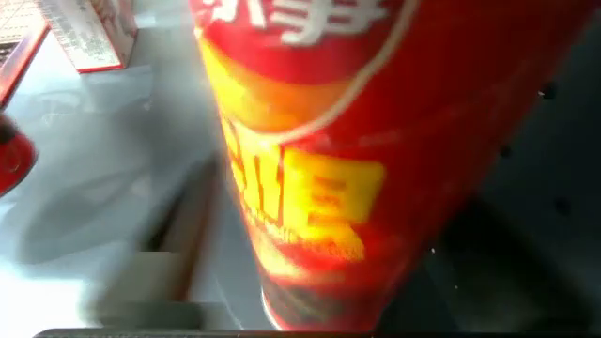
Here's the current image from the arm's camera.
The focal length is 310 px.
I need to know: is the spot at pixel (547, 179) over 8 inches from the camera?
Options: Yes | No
No
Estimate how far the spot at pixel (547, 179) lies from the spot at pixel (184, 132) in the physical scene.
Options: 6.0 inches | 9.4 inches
9.4 inches
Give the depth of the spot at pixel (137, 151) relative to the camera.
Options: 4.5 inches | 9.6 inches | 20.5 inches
9.6 inches
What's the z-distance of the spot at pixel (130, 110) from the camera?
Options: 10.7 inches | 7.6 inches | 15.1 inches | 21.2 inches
10.7 inches
